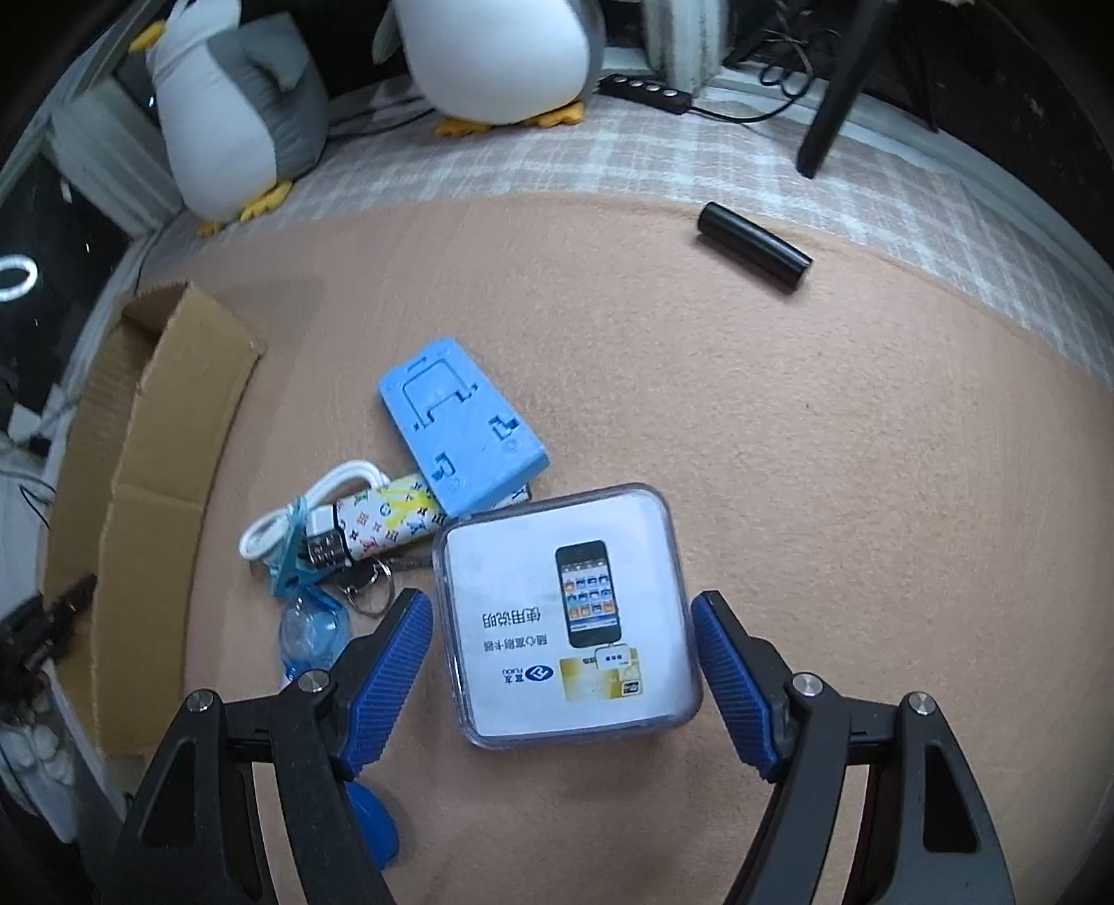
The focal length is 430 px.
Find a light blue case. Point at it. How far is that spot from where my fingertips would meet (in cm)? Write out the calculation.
Where the fingertips would meet: pixel (562, 601), depth ~ 12.9 cm
Light blue case: pixel (473, 447), depth ~ 13.7 cm
Forward = object depth - fingertip depth = 13.7 - 12.9 = 0.8 cm
Right of the fingertips ~ -2.9 cm
Down from the fingertips ~ -4.8 cm
Total distance = sqrt(forward**2 + right**2 + down**2) = sqrt(0.8**2 + (-2.9)**2 + (-4.8)**2) = 5.7 cm
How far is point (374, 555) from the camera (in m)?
0.144
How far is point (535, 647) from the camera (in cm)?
11.0
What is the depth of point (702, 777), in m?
0.113
